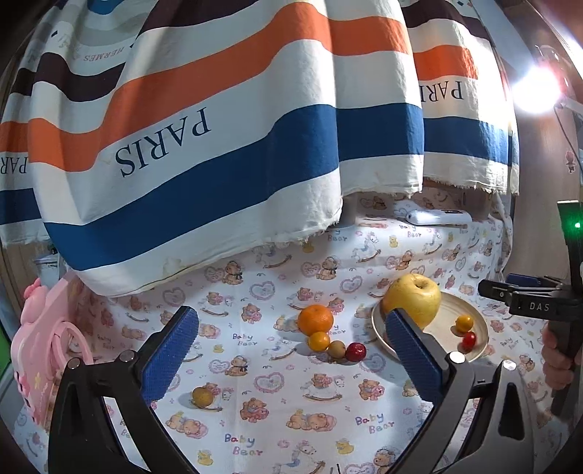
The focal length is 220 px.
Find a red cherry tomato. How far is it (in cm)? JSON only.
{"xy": [470, 340], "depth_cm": 21.3}
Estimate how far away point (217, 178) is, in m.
0.22
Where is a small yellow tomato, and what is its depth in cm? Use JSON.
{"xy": [464, 323], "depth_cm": 24.9}
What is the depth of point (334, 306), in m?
0.34
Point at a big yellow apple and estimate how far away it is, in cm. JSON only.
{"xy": [415, 293], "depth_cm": 26.4}
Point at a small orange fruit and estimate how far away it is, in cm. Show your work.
Location: (314, 318)
Edge pixels: (297, 323), (332, 315)
Apparent span = √((332 - 297)² + (323 - 315)²) = 36 px
Actual span ≈ 5.1 cm
Depth = focal length × actual span / apparent span = 220 × 5.1 / 36 = 31.2 cm
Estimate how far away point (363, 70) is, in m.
0.20
